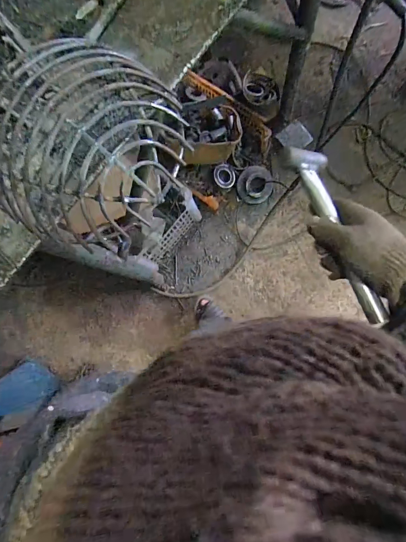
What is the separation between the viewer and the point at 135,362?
4.416ft

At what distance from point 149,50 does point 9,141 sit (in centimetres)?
22.3

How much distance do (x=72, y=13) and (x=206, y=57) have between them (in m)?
1.02

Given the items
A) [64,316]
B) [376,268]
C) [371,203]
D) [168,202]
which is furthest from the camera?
[64,316]

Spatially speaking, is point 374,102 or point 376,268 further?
point 374,102

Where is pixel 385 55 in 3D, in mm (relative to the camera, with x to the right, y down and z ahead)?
(692, -819, 1278)

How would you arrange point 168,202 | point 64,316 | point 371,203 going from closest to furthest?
point 168,202
point 371,203
point 64,316

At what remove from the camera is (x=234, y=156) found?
4.184 ft

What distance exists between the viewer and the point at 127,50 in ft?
1.49

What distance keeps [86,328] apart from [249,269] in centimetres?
71.0

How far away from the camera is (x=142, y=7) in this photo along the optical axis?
1.506 ft

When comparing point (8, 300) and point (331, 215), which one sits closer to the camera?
point (331, 215)

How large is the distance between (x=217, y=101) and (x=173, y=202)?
394 mm

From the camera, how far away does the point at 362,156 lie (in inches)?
51.10

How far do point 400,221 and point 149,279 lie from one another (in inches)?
37.23

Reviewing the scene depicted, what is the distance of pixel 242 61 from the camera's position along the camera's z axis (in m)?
1.37

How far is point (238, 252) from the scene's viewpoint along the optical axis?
1.33 m

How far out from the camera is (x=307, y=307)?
1.28 m

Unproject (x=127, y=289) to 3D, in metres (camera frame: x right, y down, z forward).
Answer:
(-0.305, 0.074, 1.357)

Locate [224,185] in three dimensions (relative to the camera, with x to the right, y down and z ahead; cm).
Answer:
(8.3, -32.7, 128.7)

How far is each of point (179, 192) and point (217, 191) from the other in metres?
0.20

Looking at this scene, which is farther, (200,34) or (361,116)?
(361,116)

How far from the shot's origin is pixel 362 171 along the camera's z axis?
1295 millimetres
